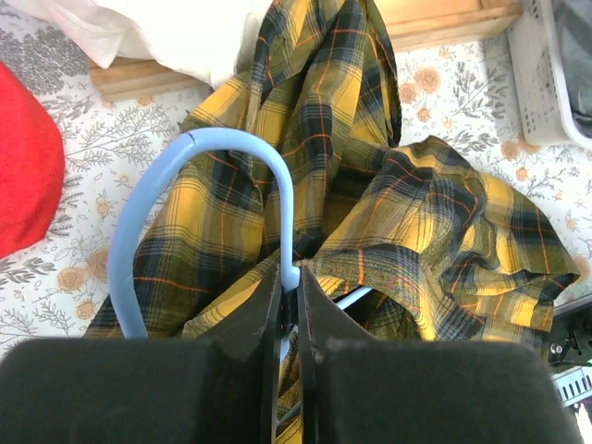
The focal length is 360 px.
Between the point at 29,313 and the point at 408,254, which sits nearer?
the point at 408,254

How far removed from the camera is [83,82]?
17.17 inches

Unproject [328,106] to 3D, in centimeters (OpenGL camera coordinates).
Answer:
(3.3, 12.9, -38.5)

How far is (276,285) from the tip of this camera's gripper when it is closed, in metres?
0.033

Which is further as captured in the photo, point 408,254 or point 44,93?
point 44,93

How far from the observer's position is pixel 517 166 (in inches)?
20.78

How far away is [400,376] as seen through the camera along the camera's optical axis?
0.106ft

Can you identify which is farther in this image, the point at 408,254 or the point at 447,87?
the point at 447,87

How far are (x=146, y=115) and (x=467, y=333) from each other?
0.422 m

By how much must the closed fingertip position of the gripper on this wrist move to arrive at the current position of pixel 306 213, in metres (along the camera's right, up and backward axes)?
(0.012, 0.032, -0.201)

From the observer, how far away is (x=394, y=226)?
0.226 meters

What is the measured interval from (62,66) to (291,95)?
0.940ft

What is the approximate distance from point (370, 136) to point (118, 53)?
0.291 meters

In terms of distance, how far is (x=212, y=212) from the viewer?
0.356 meters

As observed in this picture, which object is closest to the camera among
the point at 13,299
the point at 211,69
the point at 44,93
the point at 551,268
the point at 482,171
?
the point at 211,69

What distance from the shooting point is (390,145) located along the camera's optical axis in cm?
45.7

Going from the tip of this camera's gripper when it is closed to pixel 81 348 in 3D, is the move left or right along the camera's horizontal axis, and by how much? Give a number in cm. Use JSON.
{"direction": "left", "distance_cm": 1.7}

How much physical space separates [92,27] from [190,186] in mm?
145

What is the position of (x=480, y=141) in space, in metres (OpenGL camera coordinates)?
(0.266, 0.124, -0.521)

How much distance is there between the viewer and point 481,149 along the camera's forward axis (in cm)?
52.0

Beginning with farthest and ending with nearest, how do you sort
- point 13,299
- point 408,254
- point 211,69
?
1. point 13,299
2. point 211,69
3. point 408,254

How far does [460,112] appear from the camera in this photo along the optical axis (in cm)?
52.1

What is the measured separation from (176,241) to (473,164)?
0.425m

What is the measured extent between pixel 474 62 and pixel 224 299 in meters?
0.504

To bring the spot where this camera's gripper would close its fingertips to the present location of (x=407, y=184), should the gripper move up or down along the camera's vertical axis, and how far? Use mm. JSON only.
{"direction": "up", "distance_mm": 49}

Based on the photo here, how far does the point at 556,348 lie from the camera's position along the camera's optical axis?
49.1 cm

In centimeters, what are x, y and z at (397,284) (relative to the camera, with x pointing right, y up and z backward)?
(5.1, -3.0, -18.6)
